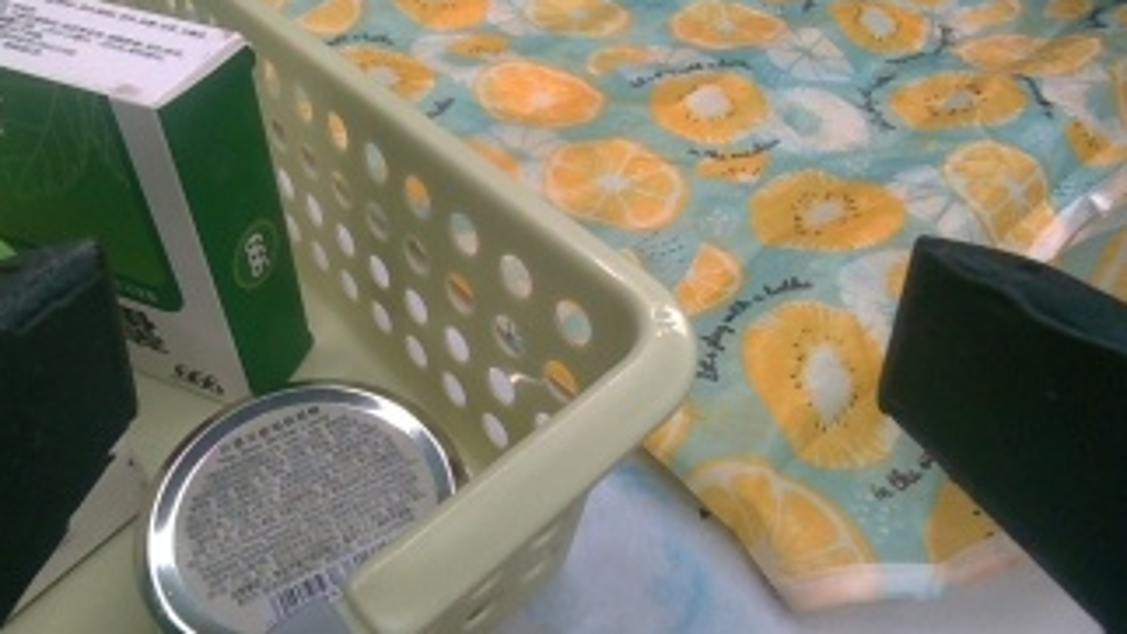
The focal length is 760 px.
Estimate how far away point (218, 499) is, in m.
0.16
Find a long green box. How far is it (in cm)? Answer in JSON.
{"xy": [26, 117], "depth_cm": 14.8}
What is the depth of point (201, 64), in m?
0.14
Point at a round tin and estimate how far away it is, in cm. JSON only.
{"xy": [295, 506], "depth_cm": 15.7}
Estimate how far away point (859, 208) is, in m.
0.25
